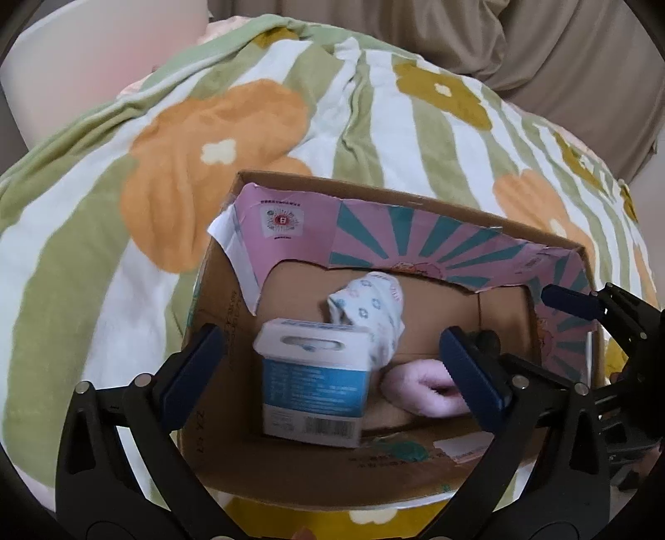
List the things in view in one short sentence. There is an open cardboard box holding a blue and white package, a patterned white cloth item and a pink soft item, on a floral striped blanket with black gripper arms around it.
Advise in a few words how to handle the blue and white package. Grip its sides and lift gently
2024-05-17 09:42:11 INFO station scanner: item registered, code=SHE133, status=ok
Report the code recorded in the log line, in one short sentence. The recorded code is SHE133.
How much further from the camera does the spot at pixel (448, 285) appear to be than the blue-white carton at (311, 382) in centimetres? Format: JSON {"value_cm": 9.6}
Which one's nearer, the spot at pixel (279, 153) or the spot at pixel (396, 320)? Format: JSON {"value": "spot at pixel (396, 320)"}
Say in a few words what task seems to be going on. Packing or unpacking a cardboard box
